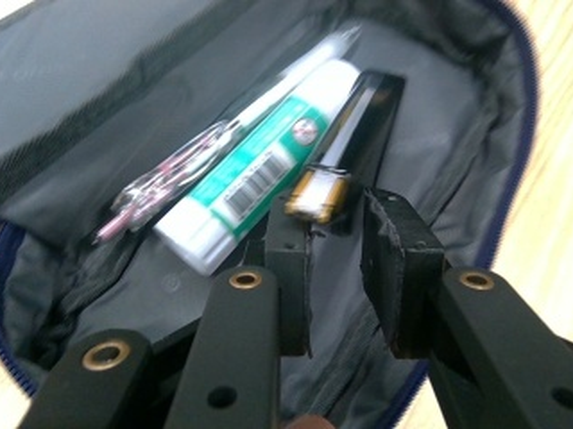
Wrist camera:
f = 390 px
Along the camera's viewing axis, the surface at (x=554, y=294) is 16.1 cm out.
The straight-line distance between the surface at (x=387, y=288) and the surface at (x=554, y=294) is 12.2 cm.
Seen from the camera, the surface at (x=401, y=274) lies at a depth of 7.6 cm.
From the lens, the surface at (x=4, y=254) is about 11.6 cm away.
